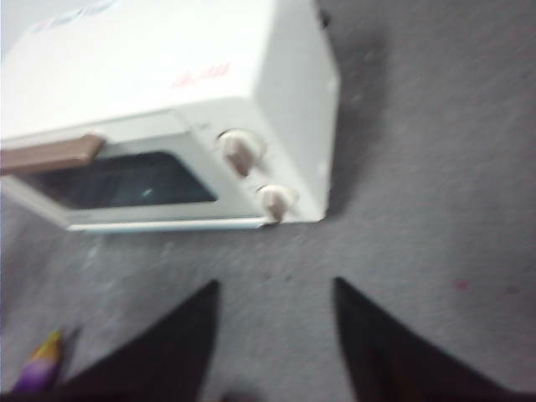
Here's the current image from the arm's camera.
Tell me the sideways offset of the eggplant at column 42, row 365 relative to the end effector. Close to 10.1 in left.
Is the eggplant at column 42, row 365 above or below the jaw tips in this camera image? In the camera image, the eggplant at column 42, row 365 is below the jaw tips.
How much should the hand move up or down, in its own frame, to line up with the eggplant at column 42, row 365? The gripper should go 9.8 in down.
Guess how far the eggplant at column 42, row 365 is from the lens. Maybe 16.4 in.
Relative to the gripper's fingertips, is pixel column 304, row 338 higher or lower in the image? In the image, pixel column 304, row 338 appears lower than the gripper's fingertips.
